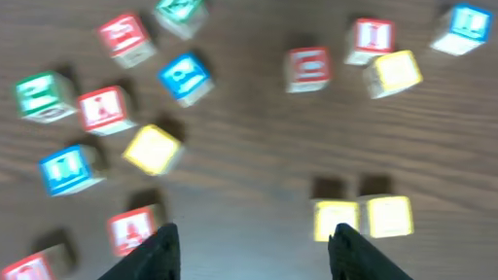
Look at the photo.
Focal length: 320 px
Q: Which border of the image, left or right, is farther from the yellow cube at (x=155, y=149)?
A: right
Q: Quick one: tapping the block at (x=44, y=90) to move it farther from the yellow cube at (x=155, y=149). right or left side, as seen in the image?
A: right
Q: In a NumPy image array indexed as img[row, col] with row 0 at the top, is the row index of the block at (x=44, y=90) smaller than that of the yellow cube at (x=155, y=149)?
A: yes
